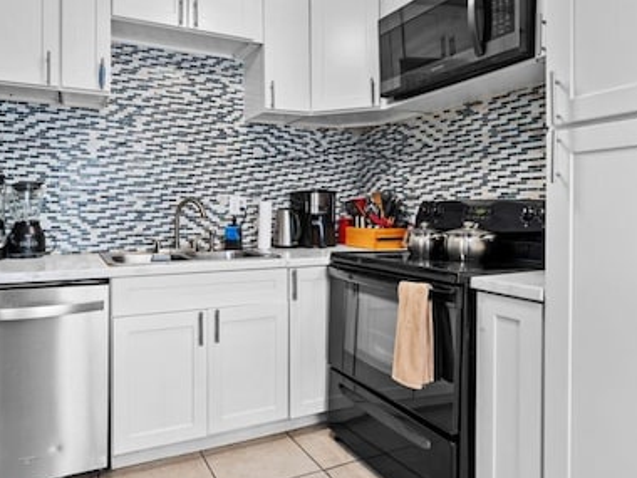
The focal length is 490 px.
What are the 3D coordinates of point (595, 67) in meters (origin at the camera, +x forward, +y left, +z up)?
(1.39, -0.72, 0.45)

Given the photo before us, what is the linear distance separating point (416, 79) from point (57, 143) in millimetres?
1832

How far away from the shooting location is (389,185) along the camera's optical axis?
320 centimetres

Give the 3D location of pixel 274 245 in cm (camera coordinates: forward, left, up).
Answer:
(305, 29, -4)

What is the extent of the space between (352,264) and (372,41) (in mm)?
1276

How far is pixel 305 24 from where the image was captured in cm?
276

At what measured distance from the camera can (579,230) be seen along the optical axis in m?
1.45

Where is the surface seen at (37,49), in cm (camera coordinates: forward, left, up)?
(199, 126, 85)

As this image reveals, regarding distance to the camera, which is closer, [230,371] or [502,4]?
[502,4]

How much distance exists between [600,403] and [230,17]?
7.48 feet

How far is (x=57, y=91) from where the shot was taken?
211 cm

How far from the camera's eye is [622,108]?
1.32m

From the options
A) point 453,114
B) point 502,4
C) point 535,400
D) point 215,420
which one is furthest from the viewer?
point 453,114

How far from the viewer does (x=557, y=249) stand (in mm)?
1513

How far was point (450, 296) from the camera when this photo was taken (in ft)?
5.97

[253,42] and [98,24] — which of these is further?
[253,42]

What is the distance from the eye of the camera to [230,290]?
2275 millimetres

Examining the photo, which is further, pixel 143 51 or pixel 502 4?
pixel 143 51

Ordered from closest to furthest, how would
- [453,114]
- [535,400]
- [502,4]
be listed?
[535,400] < [502,4] < [453,114]

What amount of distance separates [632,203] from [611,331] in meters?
0.33

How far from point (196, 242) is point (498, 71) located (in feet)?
5.59

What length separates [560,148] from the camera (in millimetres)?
1487

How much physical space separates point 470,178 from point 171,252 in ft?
5.33
